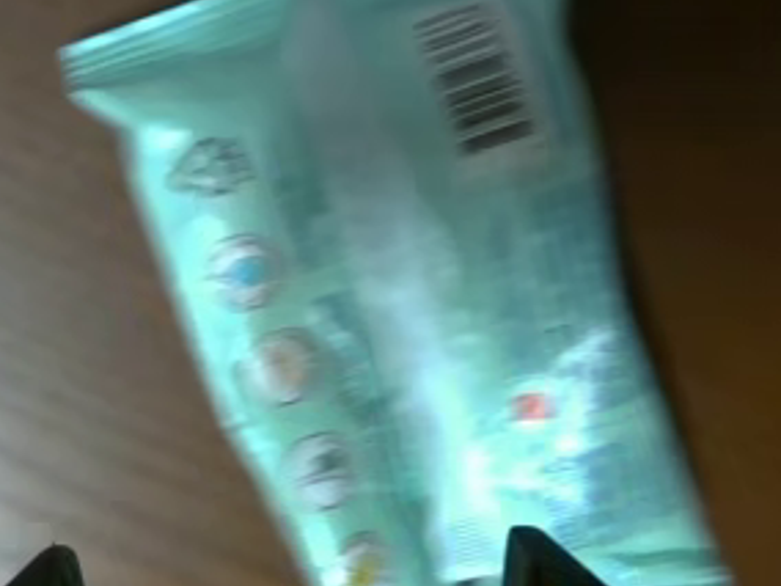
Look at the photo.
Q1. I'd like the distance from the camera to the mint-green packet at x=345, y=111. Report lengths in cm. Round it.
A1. 14 cm

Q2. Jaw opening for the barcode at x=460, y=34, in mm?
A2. 13 mm

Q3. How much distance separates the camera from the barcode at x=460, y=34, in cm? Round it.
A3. 14 cm

